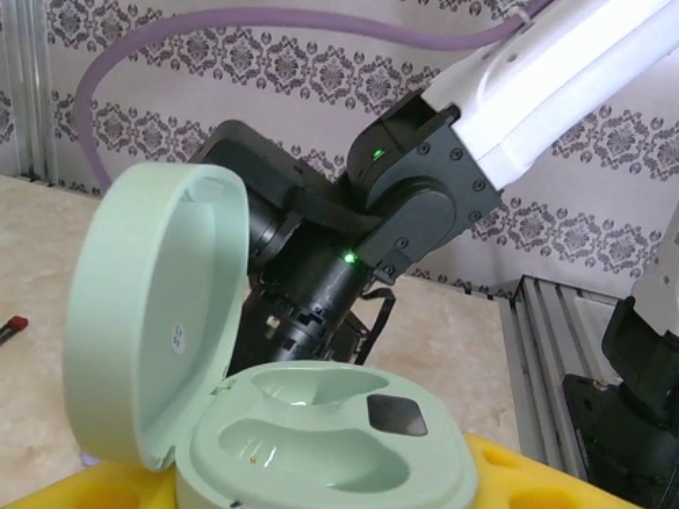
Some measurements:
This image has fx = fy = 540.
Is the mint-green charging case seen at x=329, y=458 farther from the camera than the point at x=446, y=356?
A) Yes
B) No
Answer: B
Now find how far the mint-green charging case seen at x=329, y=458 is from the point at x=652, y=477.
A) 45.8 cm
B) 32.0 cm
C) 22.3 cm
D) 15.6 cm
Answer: A
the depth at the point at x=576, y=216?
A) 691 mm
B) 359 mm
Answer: A
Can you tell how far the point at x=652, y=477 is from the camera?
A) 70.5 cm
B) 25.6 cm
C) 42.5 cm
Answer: C
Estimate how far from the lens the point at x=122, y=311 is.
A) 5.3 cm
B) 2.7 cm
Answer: A
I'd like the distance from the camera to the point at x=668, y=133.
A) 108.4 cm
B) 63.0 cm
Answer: B
